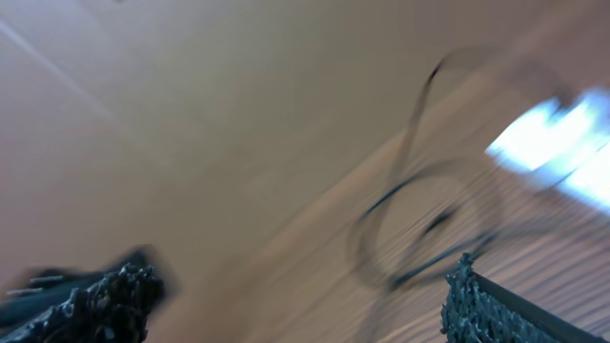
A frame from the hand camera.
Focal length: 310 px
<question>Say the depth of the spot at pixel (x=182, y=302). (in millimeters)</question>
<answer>783 mm</answer>
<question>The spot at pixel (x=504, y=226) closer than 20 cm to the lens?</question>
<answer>No</answer>
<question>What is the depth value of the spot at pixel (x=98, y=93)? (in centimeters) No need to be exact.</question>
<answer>59 cm</answer>
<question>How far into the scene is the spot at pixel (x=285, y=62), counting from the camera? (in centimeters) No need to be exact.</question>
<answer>56 cm</answer>
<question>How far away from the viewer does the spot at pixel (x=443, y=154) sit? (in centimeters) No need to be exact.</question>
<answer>43 cm</answer>
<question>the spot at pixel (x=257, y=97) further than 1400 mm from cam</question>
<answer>No</answer>
